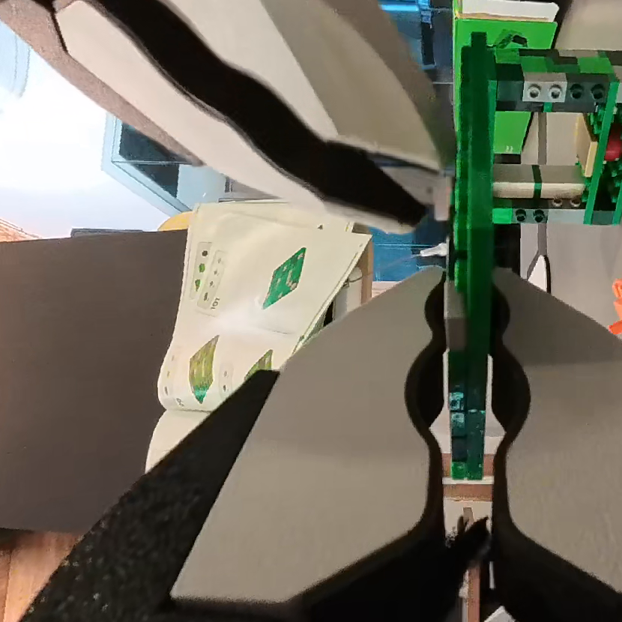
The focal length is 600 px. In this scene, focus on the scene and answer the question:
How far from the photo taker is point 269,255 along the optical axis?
55.2 cm

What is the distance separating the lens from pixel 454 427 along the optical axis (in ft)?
0.352

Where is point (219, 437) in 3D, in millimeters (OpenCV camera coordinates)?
(-11, 17, 89)

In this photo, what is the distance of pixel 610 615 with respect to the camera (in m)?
0.058

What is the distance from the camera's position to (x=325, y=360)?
100 mm

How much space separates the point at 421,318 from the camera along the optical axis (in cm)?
10.6

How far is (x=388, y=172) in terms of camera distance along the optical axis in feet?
0.433

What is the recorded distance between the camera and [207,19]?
4.36 inches

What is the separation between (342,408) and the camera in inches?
3.53

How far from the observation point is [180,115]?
146 mm
